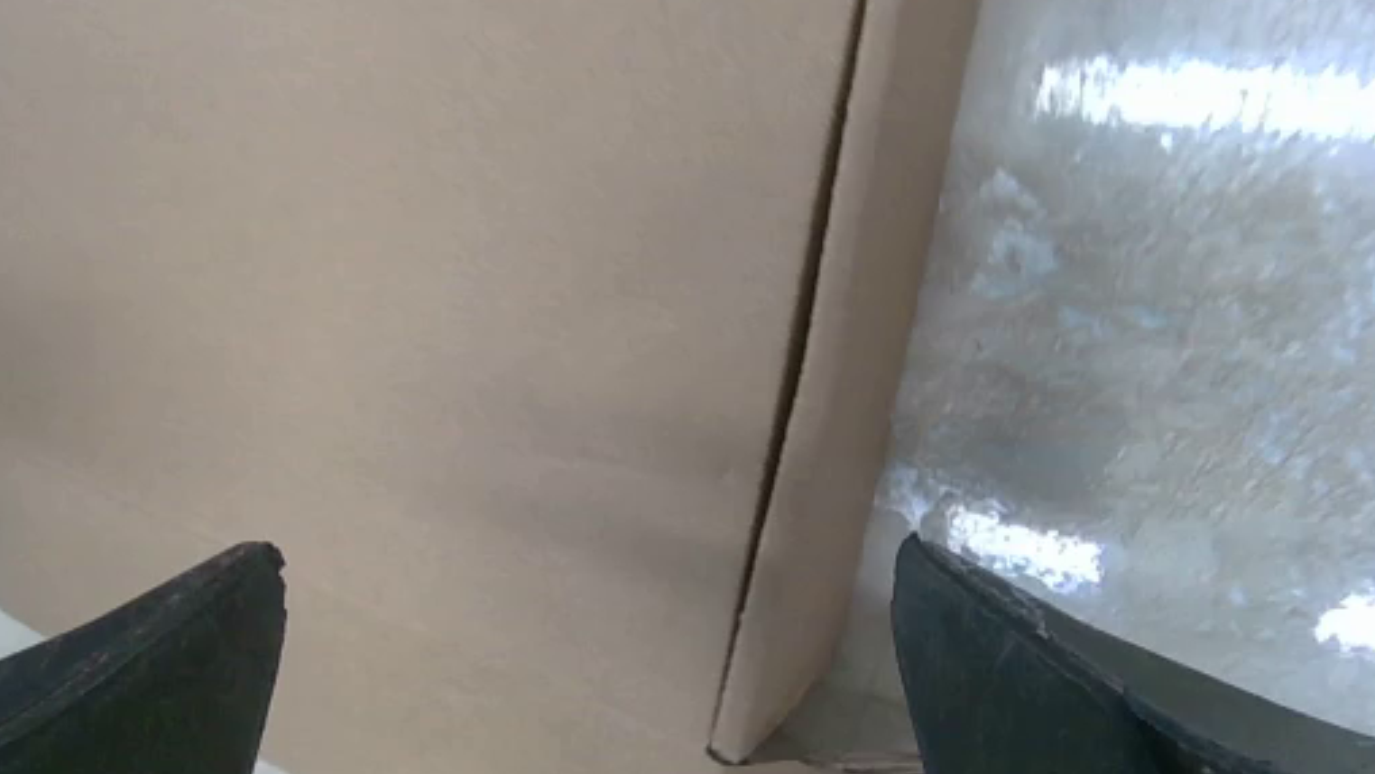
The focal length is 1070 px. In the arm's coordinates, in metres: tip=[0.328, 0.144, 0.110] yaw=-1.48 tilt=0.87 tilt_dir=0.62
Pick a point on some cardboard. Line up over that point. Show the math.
Cardboard: at (423, 158)
Spot straight below the gripper: (698, 506)
Offset right in the image ~ -0.054 m
Offset up in the image ~ 0.060 m
Image right, in the arm's axes = (cos(yaw), sin(yaw)) = (cos(-1.48), sin(-1.48)) = (0.091, -0.996)
Image up, in the arm's axes = (-sin(yaw), cos(yaw)) = (0.996, 0.091)
Move = offset right * image right + offset up * image up = -0.054 * (0.091, -0.996) + 0.060 * (0.996, 0.091) = (0.055, 0.059) m
Goal = tip + move = (0.328, 0.144) + (0.055, 0.059) = (0.383, 0.203) m
Length of the move = sqrt(0.055**2 + 0.059**2) = 0.081 m
Lined up before moving (within 0.02 m)? 0.081 >= 0.02, so no
